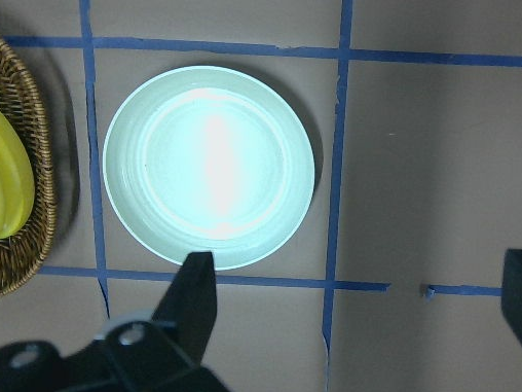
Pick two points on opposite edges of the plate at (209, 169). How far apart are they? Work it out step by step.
True size: about 19.8 cm
Opposite edges: (104, 151), (313, 182)
Size in the image = sqrt((313 - 104)^2 + (182 - 151)^2) = 211 px
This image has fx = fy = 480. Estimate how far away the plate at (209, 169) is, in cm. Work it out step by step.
Depth = focal length * true size / size in the image = 480 * 19.8 / 211 = 45.0 cm
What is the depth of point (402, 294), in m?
0.503
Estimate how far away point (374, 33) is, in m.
0.439
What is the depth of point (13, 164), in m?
0.427
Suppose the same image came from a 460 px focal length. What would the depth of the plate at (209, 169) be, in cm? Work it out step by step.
Depth = focal length * true size / size in the image = 460 * 19.8 / 211 = 43.2 cm
